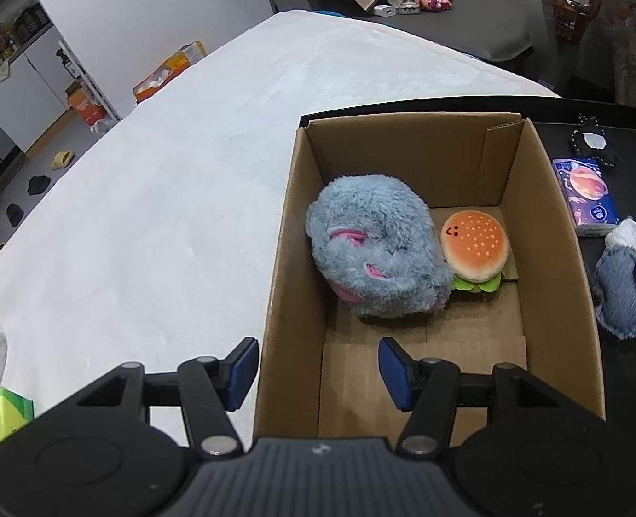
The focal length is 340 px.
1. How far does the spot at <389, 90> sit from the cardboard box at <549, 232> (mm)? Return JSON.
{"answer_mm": 284}
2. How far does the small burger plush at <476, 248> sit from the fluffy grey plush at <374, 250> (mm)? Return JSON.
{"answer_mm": 71}
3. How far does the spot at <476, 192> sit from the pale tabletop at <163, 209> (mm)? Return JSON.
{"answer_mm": 329}
